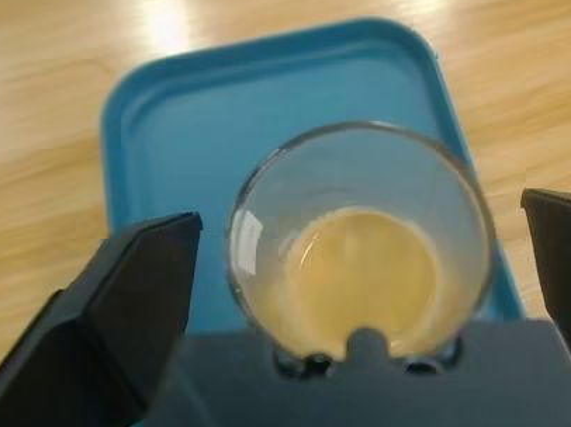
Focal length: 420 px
Out of the spot at (x=197, y=277) and the spot at (x=41, y=129), closest to the camera is the spot at (x=197, y=277).
Subtracting the depth of the spot at (x=533, y=135) from that of the spot at (x=308, y=17) gives 0.04 m.
Seen from the camera, the spot at (x=505, y=101) lies at a depth of 0.20 m.
The camera depth at the spot at (x=169, y=80) is 0.24 m.
